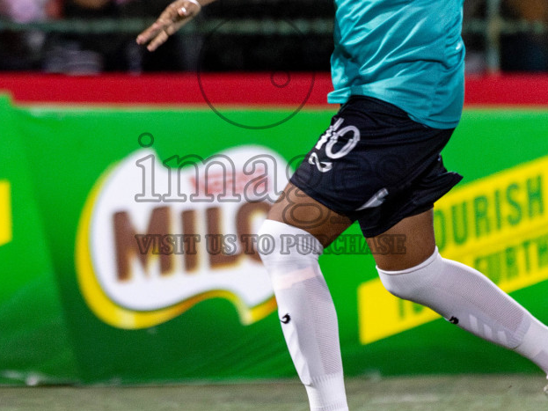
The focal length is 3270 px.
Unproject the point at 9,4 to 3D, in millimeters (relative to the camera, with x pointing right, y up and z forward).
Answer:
(-1241, 940, 15323)

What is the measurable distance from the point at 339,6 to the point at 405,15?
287mm

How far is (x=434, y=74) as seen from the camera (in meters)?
9.52

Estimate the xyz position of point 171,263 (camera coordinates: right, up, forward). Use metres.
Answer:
(-0.43, -0.25, 13.90)

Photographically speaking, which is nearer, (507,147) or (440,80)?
(440,80)

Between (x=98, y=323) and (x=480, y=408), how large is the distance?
191cm

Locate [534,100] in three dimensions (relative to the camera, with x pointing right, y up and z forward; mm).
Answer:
(1242, 499, 15611)

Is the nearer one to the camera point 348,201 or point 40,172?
point 348,201

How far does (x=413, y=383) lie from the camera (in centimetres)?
1395

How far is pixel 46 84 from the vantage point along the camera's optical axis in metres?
15.4

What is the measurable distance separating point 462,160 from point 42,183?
6.19 ft

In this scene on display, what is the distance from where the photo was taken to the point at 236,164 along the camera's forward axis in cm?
1405

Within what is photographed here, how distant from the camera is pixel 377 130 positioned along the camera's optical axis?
9435mm

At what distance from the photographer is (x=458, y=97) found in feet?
32.0

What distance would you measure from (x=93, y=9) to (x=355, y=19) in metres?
6.06

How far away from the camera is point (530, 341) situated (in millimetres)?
10258

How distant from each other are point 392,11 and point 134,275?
4.58 metres

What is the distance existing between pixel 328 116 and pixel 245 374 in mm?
1183

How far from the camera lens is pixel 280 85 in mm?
14975

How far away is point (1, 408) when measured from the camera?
1277 cm
